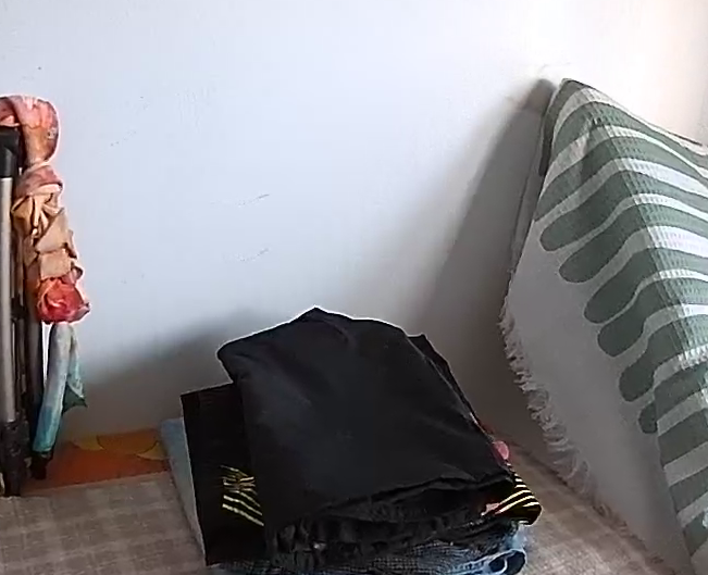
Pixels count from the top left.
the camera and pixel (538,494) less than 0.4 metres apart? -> no
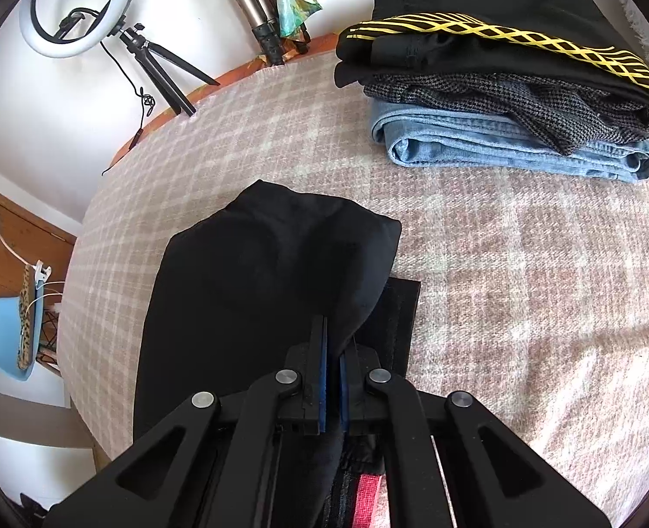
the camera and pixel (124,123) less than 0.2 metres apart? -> no
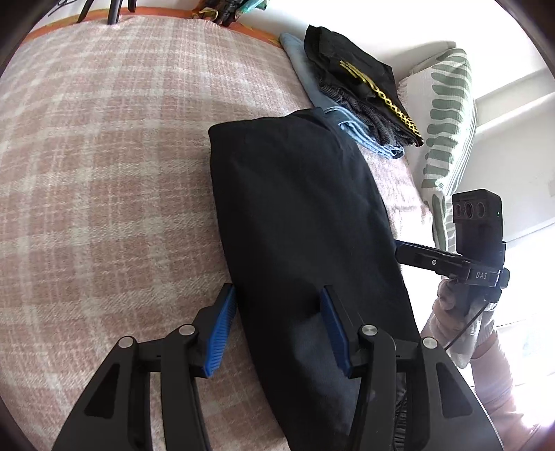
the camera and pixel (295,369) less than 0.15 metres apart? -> yes
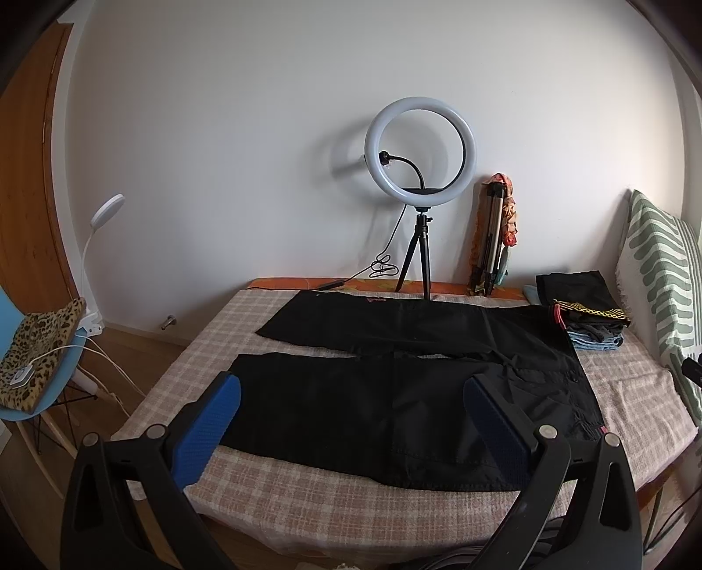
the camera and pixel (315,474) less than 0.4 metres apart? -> yes
